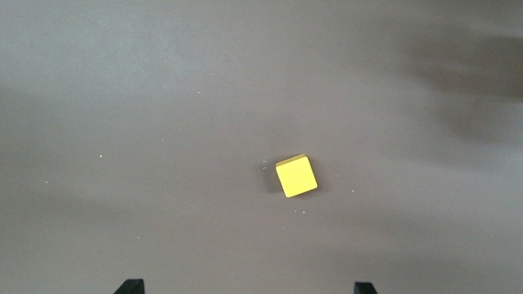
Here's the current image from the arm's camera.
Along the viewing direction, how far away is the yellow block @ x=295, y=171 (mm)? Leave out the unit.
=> 524
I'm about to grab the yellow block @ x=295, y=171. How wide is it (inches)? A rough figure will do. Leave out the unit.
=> 2
